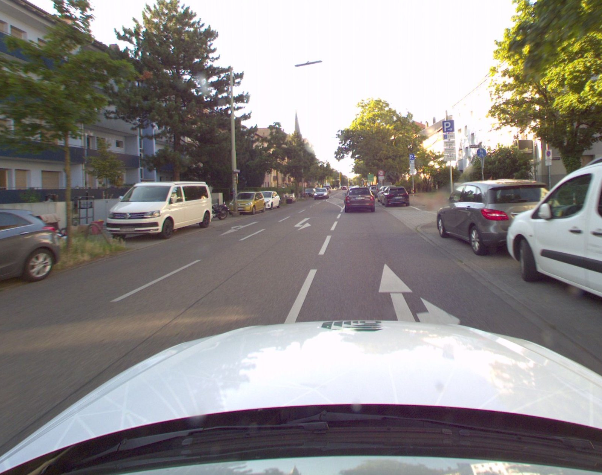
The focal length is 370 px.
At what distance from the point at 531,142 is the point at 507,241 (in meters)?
24.8

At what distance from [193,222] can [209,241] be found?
361cm

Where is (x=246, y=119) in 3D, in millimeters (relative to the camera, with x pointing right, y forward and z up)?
(-4195, 28563, 9230)

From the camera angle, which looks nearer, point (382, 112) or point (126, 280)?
point (126, 280)

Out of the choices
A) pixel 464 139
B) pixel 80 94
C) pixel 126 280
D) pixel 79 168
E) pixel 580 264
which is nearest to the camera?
pixel 580 264

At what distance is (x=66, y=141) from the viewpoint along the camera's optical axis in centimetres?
968

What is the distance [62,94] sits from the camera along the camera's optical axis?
8.36 meters

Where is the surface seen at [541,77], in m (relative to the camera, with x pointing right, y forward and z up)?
(3.57, 4.74, 2.31)

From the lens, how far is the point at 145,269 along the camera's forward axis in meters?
8.27

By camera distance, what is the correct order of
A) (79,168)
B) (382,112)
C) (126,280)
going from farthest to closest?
(382,112) > (79,168) > (126,280)

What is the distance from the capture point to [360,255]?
8.07m

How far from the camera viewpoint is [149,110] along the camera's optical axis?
2276 centimetres

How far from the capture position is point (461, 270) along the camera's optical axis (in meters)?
6.39

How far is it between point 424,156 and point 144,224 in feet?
134

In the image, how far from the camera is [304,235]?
38.5ft

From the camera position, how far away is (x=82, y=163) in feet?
86.4

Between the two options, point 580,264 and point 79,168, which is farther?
point 79,168

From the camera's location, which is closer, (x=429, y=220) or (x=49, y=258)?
(x=49, y=258)

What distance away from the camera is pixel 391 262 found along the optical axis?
283 inches

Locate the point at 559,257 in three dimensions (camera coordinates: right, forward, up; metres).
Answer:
(3.29, 4.34, -0.27)

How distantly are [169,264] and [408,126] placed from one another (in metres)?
40.0

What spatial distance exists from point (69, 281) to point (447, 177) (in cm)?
4480

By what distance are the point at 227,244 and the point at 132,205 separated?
4.27 metres
